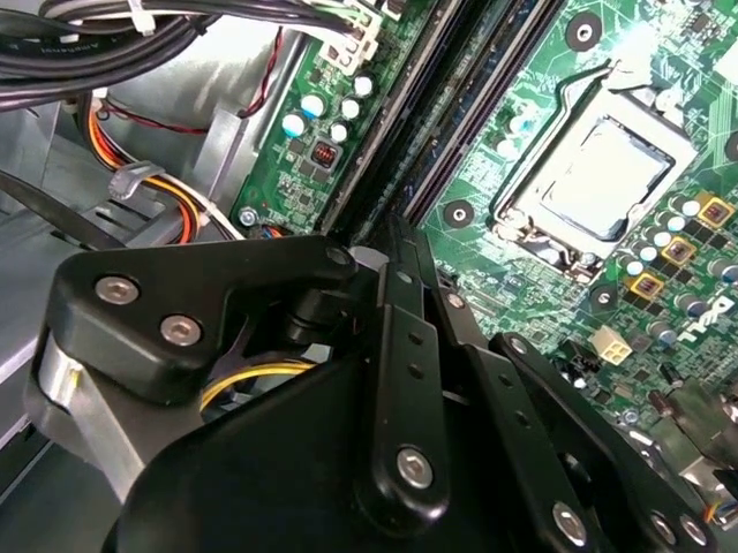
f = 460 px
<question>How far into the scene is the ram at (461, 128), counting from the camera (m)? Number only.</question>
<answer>0.163</answer>
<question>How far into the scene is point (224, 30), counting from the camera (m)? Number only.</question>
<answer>0.173</answer>
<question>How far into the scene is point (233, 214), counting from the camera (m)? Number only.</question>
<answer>0.188</answer>
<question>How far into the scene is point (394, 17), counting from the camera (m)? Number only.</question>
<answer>0.147</answer>
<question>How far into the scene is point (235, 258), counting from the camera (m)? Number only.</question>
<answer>0.097</answer>
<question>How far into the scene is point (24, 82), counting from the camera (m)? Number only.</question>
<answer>0.110</answer>
